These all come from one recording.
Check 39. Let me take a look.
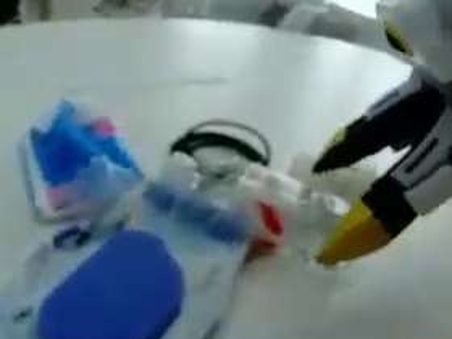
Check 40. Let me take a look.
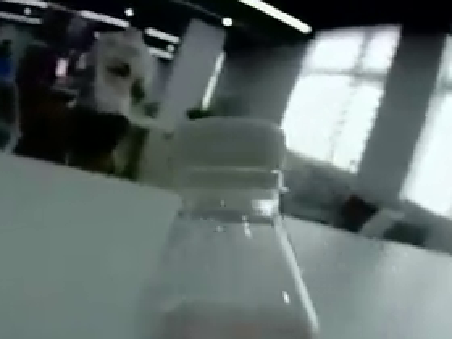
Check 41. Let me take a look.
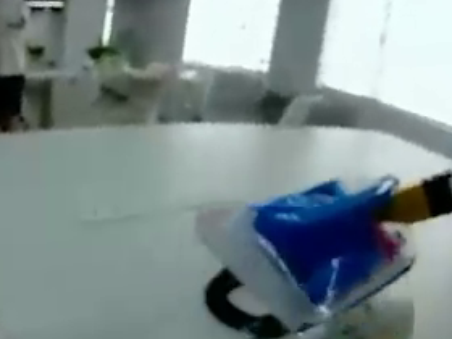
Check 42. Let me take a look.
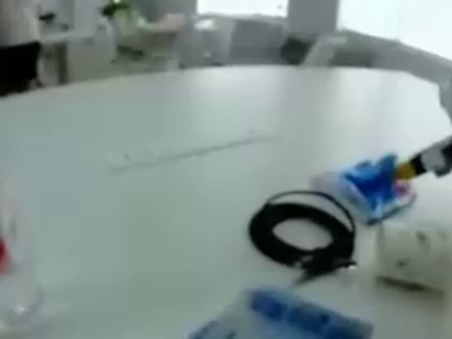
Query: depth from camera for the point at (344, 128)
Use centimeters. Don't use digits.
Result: Sixty-eight centimetres.
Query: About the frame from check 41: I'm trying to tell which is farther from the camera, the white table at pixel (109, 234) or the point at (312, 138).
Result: The point at (312, 138).
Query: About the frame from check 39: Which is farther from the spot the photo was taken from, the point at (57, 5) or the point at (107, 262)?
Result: The point at (57, 5).
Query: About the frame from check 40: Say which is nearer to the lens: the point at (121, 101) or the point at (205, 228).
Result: The point at (205, 228).
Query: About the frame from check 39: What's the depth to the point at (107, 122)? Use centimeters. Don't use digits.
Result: Thirty-seven centimetres.
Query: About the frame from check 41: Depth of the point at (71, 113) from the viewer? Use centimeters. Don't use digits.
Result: Two hundred eighty-two centimetres.
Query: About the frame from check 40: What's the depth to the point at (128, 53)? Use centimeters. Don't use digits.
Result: Two hundred forty-one centimetres.
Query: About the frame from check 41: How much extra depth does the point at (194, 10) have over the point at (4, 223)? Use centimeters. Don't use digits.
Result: Three hundred eighty-five centimetres.
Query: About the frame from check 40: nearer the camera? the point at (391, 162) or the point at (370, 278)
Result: The point at (370, 278).
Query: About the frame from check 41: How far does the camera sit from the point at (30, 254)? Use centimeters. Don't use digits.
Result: Thirty-six centimetres.
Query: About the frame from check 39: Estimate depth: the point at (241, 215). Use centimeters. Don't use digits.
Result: Twenty-six centimetres.
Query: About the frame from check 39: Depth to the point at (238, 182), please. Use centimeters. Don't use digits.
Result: Twenty-six centimetres.
